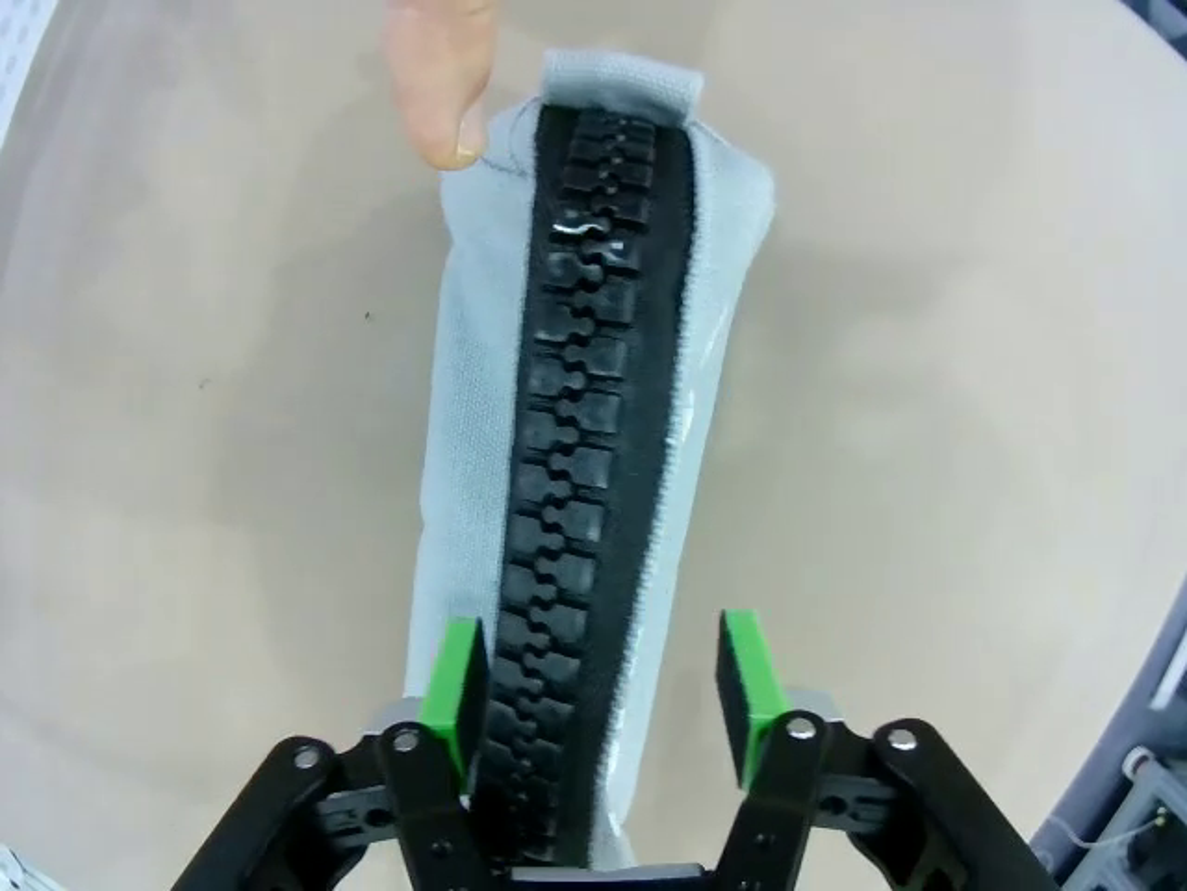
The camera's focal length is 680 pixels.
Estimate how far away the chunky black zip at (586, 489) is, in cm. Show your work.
Actual size ~ 2.2 cm
Edges: (511, 482), (657, 496)
Size in pixels = sqrt((657 - 511)**2 + (496 - 482)**2) = 147 px
Distance = focal length * actual size / size in pixels = 680 * 2.2 / 147 = 10.2 cm
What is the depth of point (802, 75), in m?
0.168
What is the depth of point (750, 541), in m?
0.198
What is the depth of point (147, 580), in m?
0.201
